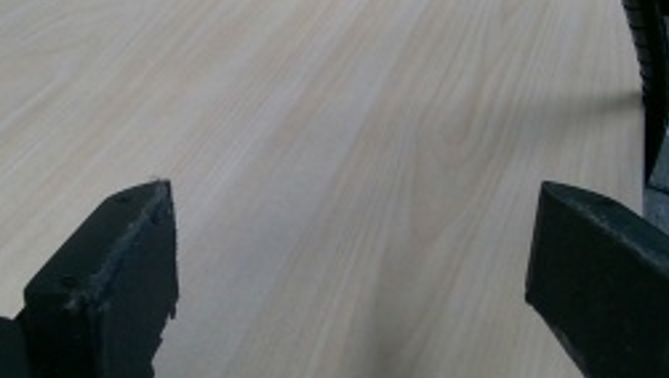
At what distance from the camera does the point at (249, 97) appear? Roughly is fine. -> Approximately 9 inches
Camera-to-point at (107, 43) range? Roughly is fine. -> Approximately 10 inches
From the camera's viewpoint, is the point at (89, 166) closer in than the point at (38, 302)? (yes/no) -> No
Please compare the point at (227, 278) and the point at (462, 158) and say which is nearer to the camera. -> The point at (227, 278)
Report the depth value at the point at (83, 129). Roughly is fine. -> Approximately 8 inches
